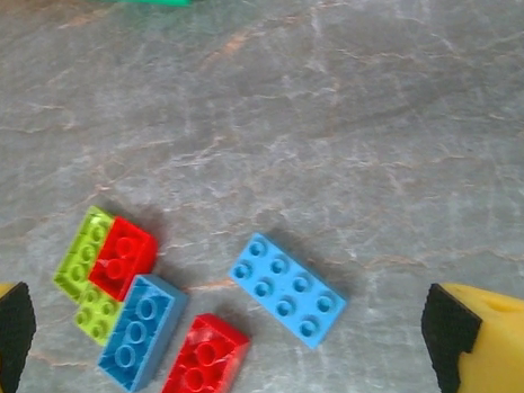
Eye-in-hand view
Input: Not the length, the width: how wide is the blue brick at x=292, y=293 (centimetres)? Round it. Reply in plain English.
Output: A gripper closing on the blue brick at x=292, y=293 needs an opening of about 3 cm.
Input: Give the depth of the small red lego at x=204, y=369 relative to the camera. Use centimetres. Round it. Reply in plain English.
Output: In this image, the depth of the small red lego at x=204, y=369 is roughly 25 cm.
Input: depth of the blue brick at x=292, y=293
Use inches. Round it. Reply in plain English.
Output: The blue brick at x=292, y=293 lies at roughly 10 in from the camera.
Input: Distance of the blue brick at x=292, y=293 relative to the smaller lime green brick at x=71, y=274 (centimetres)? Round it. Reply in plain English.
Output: As the crow flies, the smaller lime green brick at x=71, y=274 to the blue brick at x=292, y=293 is 17 cm.
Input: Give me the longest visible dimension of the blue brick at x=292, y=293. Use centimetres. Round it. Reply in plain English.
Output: Judging from the image, the blue brick at x=292, y=293 is about 6 cm long.
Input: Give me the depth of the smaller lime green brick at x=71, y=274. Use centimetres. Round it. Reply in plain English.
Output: From the lens, the smaller lime green brick at x=71, y=274 is about 32 cm away.
